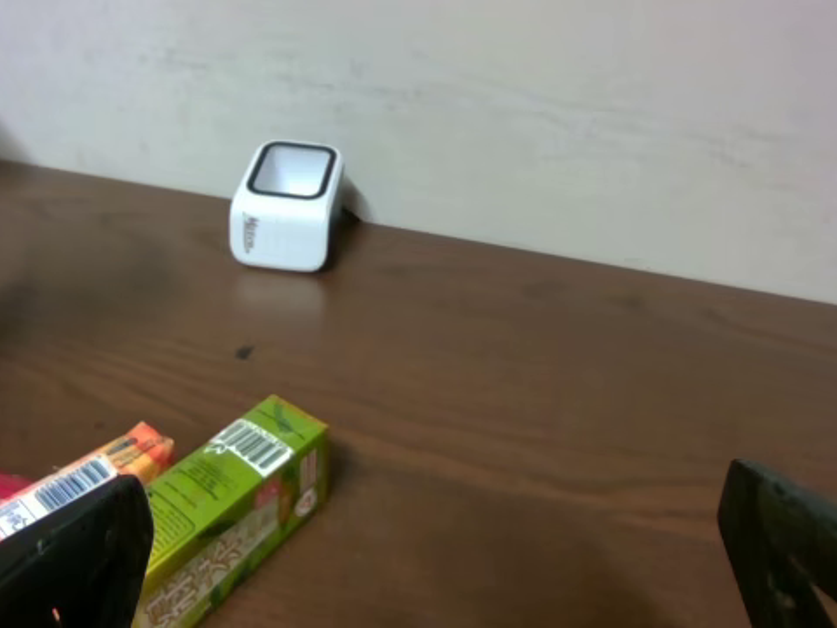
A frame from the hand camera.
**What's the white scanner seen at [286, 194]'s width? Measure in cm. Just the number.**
8.9

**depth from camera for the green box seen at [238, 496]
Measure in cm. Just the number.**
22.1

